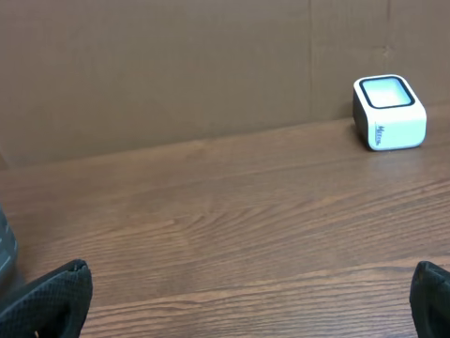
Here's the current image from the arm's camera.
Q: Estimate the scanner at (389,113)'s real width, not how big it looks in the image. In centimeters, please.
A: Just about 11.3 cm.
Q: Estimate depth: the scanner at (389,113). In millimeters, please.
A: That's 468 mm.
